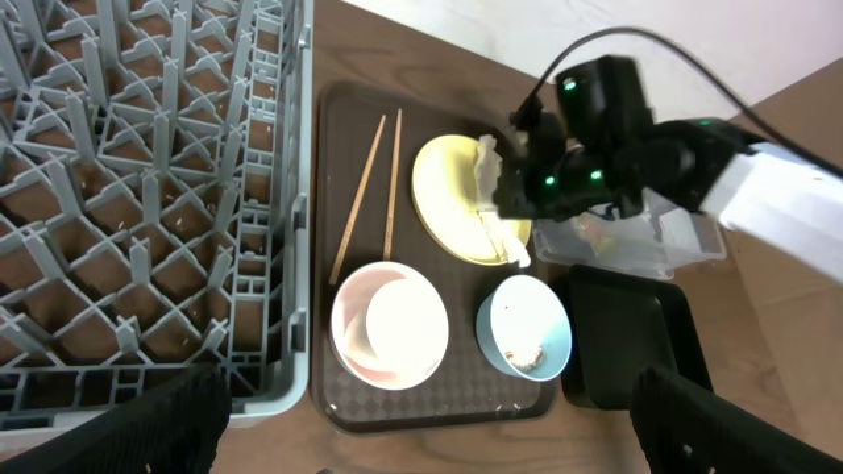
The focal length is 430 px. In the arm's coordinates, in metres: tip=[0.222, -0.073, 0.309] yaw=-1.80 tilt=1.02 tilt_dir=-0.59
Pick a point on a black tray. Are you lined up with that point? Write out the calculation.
Black tray: pixel (469, 394)
Going straight down, the gripper lands at: (241, 427)
Gap right in the picture: about 0.241 m
Gap up in the picture: about 0.045 m
Picture right, in the arm's axes = (cos(yaw), sin(yaw)) = (cos(-1.80), sin(-1.80)) = (-0.227, -0.974)
Picture up, in the arm's axes = (-sin(yaw), cos(yaw)) = (0.974, -0.227)
Move = gap right * picture right + gap up * picture up = 0.241 * (-0.227, -0.974) + 0.045 * (0.974, -0.227) = (-0.011, -0.245) m
Target = tip + move = (0.222, -0.073) + (-0.011, -0.245) = (0.211, -0.318) m
Distance to move = sqrt((-0.011)^2 + (-0.245)^2) = 0.245 m
Lined up (within 0.02 m)? 0.245 >= 0.02, so no
